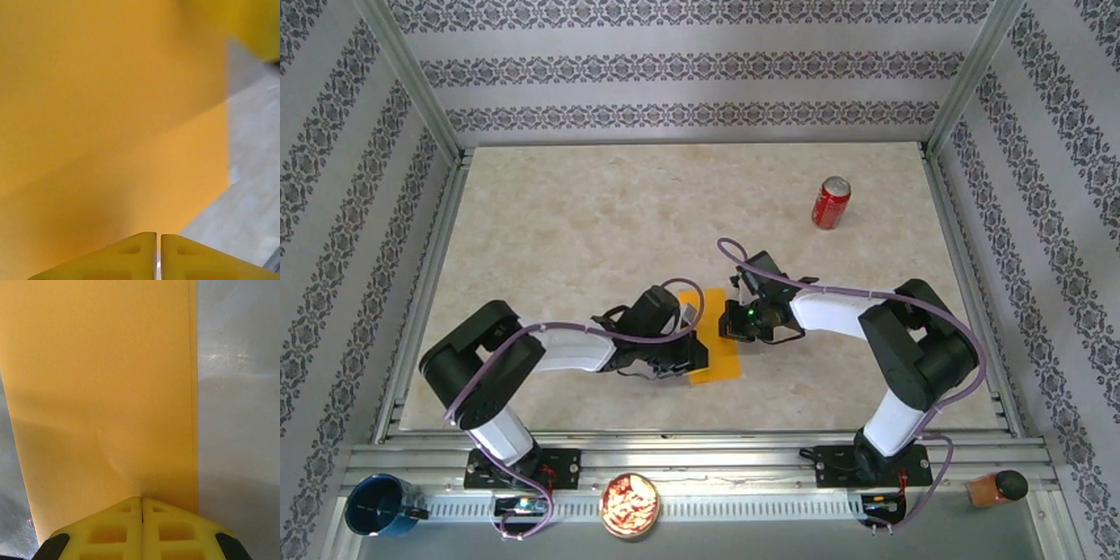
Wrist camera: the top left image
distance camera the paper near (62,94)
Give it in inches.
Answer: That's 3 inches.
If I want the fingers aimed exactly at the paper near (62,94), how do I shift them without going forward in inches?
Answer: Move 1 inch left and 2 inches up.
